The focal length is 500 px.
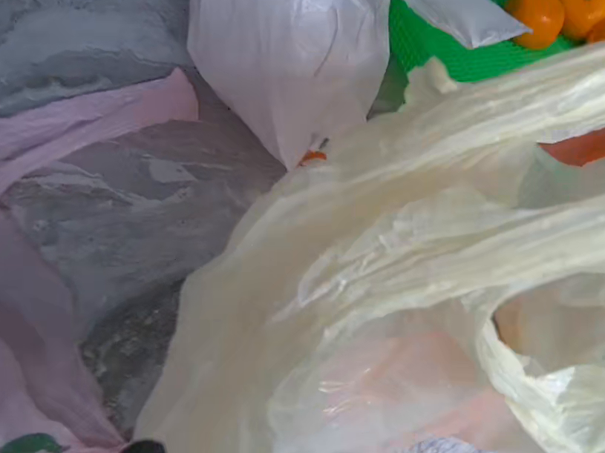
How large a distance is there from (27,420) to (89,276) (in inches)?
3.42

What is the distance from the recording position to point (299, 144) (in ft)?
1.22

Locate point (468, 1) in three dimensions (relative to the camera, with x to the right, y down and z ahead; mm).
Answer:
(110, -140, 307)

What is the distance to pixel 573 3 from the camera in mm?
558

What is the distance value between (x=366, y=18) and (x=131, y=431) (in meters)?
0.30

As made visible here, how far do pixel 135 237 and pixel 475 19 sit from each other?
28.1cm

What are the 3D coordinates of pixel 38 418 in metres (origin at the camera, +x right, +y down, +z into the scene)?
(-0.145, 0.103, 0.341)

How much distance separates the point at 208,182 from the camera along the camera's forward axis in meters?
0.43

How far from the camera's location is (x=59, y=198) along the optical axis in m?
0.41

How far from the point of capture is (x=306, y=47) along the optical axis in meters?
0.33

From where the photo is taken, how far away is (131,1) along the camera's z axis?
1.630ft

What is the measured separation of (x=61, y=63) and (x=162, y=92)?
0.254 feet

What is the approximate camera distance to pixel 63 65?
17.94 inches

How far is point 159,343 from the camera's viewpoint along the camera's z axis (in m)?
0.37

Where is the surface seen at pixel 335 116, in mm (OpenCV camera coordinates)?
(28, -79, 378)

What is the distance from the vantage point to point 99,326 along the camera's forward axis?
37.1 centimetres
